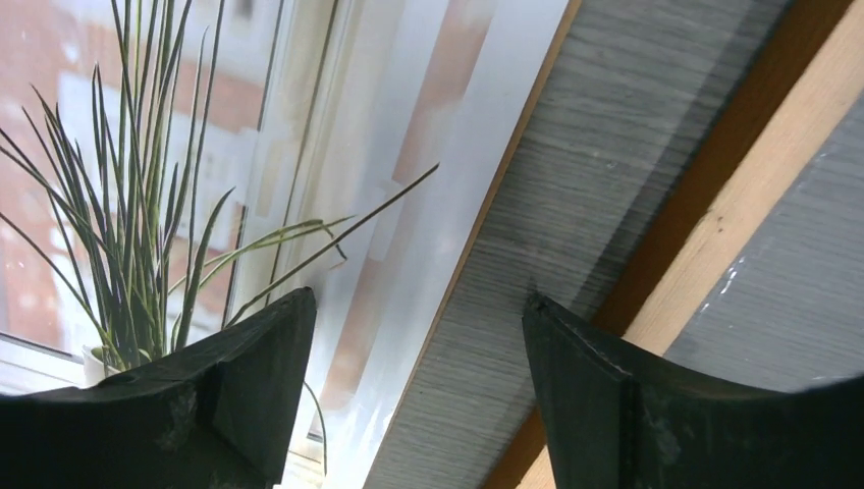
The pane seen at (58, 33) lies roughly 13.2 cm from the fingertips.
